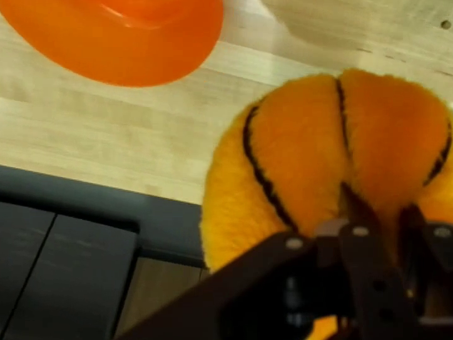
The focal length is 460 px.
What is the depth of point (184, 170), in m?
0.41
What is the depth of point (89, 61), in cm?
28.4
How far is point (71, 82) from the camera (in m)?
0.34
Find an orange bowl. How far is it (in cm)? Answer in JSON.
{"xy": [142, 43], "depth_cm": 28.7}
